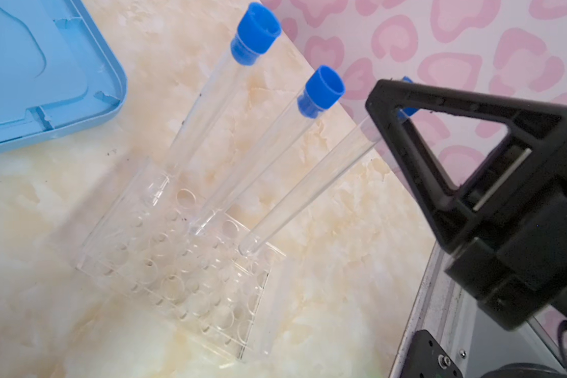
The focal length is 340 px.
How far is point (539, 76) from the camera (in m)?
0.39
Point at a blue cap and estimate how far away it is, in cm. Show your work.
Pixel: (258, 29)
Opposite edges: (238, 27), (271, 45)
Size in the image = √((271 − 238)² + (45 − 27)²) = 38 px
Actual size ≈ 1.5 cm
Depth = focal length × actual size ÷ size in the image = 340 × 1.5 ÷ 38 = 13.4 cm
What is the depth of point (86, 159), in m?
0.25
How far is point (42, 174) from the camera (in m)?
0.23
